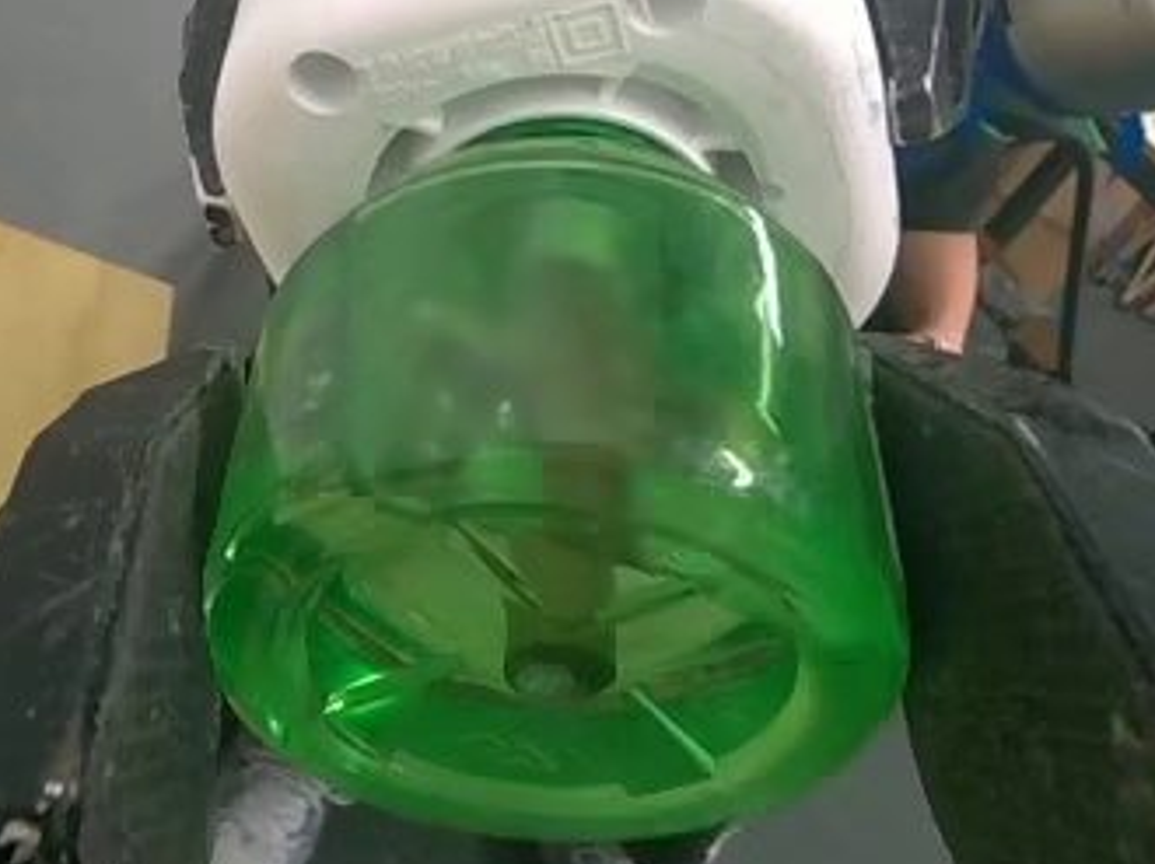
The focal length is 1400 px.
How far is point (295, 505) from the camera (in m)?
0.079
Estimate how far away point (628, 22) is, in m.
0.099
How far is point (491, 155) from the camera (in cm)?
9.0
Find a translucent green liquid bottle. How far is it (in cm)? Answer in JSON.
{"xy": [551, 571], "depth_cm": 8.0}
